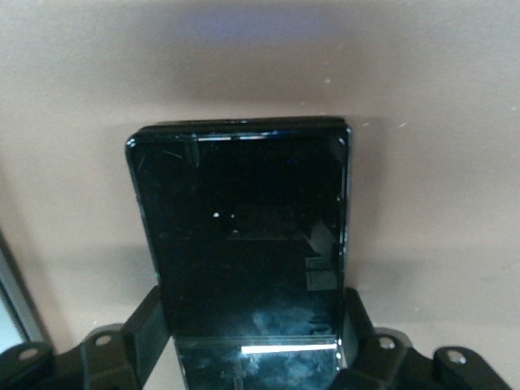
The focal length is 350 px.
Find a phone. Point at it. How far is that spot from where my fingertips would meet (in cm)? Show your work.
Where the fingertips would meet: pixel (258, 301), depth ≈ 16.4 cm
Phone: pixel (241, 197), depth ≈ 11.0 cm
Forward = object depth - fingertip depth = 11.0 - 16.4 = -5.4 cm
Right of the fingertips ≈ -0.2 cm
Down from the fingertips ≈ -5.2 cm
Total distance = sqrt(forward^2 + right^2 + down^2) = sqrt((-5.4)^2 + (-0.2)^2 + (-5.2)^2) = 7.5 cm
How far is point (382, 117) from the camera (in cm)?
11.4
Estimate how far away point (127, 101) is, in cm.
11.8
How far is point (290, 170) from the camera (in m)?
0.11
